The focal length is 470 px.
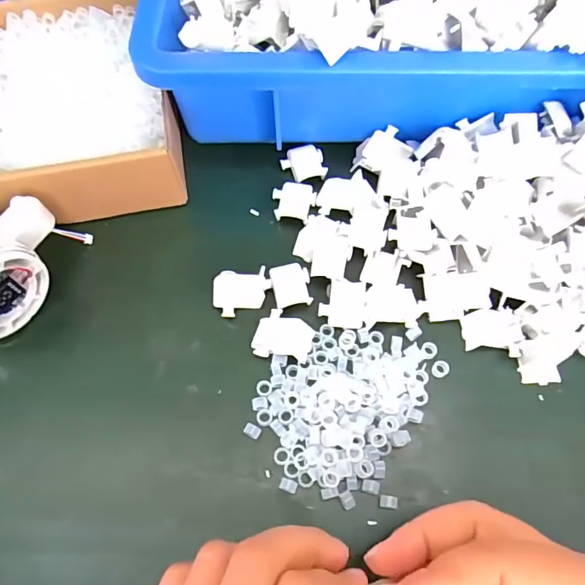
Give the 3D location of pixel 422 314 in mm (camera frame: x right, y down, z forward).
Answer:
(78, 13, 281)

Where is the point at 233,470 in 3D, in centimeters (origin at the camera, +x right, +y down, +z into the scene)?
(-3.2, 9.5, 24.8)

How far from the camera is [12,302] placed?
10.74 inches

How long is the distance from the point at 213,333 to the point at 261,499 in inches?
3.84

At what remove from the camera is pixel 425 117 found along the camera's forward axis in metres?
0.313

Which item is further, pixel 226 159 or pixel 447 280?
pixel 226 159

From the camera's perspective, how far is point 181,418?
26.1cm

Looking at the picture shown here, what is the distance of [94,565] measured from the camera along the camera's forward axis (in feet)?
0.760

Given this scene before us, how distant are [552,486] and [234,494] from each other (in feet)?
0.547

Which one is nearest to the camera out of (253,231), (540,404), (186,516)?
(186,516)

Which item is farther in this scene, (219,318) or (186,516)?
(219,318)

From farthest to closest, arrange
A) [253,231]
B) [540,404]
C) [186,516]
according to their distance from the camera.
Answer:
1. [253,231]
2. [540,404]
3. [186,516]

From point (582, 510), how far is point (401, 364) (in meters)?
0.115

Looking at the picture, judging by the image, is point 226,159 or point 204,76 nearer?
point 204,76

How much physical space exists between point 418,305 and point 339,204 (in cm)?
8.8

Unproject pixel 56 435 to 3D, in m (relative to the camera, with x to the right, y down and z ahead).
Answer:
(-0.132, 0.080, 0.261)

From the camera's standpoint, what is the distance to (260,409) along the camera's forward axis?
0.849ft

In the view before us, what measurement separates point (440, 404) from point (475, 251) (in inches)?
3.60

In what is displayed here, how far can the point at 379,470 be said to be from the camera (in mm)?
242

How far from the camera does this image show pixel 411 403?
0.850 ft

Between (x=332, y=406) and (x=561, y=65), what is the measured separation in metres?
0.229

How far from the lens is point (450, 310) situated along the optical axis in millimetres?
282

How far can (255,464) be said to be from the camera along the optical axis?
0.250 meters
